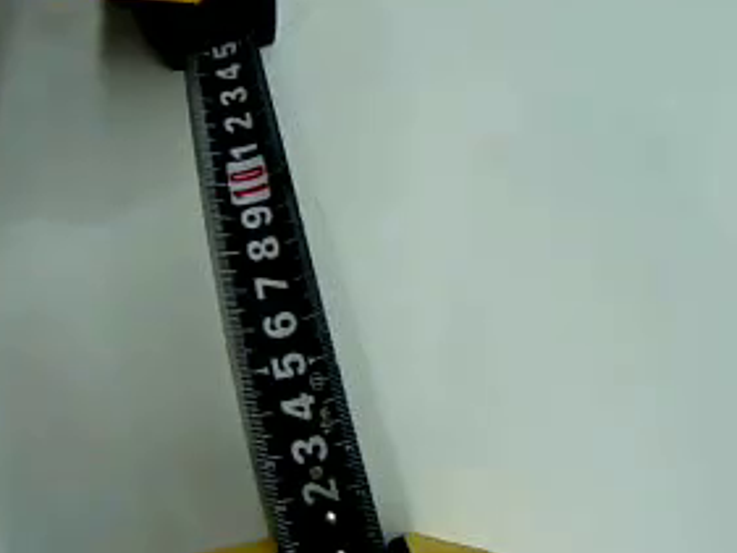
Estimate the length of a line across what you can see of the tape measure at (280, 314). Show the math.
Physical size ~ 2.2 cm
Edge pixels: (226, 328), (320, 304)
Size in the image = sqrt((320 - 226)**2 + (328 - 304)**2) = 97 px
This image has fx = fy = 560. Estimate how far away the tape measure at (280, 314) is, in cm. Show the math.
Distance = focal length * physical size / size in the image = 560 * 2.2 / 97 = 12.7 cm
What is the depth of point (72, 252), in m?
0.15
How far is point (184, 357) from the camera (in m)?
0.14
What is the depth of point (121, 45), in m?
0.18
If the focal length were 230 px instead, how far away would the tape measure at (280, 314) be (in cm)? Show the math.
Distance = focal length * physical size / size in the image = 230 * 2.2 / 97 = 5.2 cm
